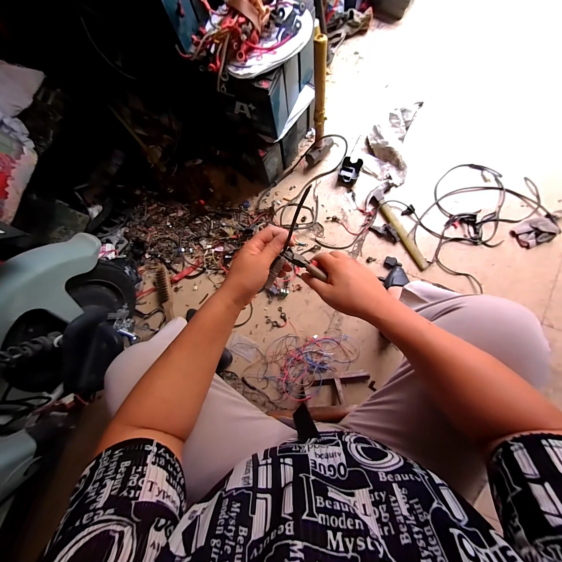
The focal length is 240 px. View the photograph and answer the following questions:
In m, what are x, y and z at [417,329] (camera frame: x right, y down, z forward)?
(0.169, 0.060, 0.291)

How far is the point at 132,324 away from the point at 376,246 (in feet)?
2.75

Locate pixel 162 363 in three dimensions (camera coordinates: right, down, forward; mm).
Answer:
(-152, 106, 304)

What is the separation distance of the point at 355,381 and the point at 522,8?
60.98 inches

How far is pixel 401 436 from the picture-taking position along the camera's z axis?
379 mm

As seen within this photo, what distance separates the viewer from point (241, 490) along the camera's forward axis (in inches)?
9.18

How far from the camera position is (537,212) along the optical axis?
30.79 inches

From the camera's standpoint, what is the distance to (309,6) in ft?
1.84

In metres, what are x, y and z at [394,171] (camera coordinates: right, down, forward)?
(0.399, -0.385, 0.832)

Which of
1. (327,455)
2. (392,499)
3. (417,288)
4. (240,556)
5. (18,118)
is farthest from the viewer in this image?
(18,118)

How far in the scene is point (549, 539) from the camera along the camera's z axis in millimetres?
170

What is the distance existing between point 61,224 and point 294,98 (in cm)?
84.7

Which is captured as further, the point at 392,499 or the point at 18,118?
the point at 18,118

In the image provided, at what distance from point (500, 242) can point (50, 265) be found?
4.155 ft

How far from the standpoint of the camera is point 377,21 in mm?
927

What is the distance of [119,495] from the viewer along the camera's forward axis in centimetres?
20.2

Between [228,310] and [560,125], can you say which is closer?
[228,310]

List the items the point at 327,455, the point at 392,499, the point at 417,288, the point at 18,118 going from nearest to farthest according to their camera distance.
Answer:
the point at 392,499 < the point at 327,455 < the point at 417,288 < the point at 18,118

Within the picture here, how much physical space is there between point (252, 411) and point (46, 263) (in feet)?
1.81

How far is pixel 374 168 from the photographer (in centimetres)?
84.2

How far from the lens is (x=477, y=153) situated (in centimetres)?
80.3

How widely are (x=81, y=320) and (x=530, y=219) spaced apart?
1.35 m

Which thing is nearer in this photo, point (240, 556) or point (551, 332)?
point (240, 556)
